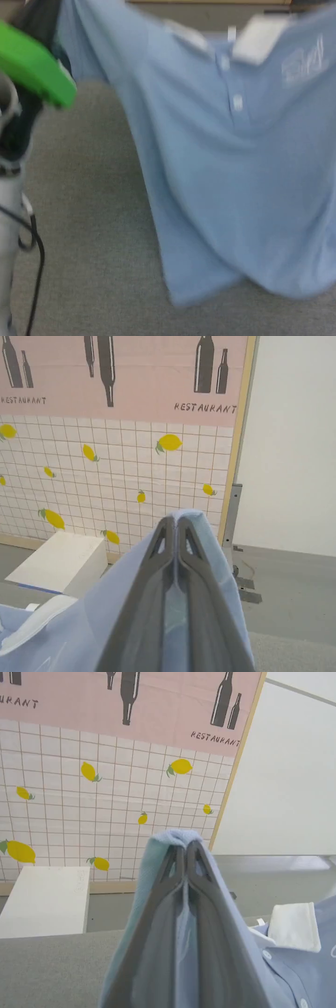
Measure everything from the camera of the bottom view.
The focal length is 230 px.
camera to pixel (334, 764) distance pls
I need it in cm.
108.9 cm or so.
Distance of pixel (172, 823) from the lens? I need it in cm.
About 83.7 cm.
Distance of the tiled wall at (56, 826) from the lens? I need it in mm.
I'd say 749 mm.
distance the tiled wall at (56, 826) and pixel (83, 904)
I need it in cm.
It's about 26.9 cm.
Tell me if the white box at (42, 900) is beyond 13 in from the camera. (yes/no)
Yes.
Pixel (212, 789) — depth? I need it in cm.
About 80.4 cm.
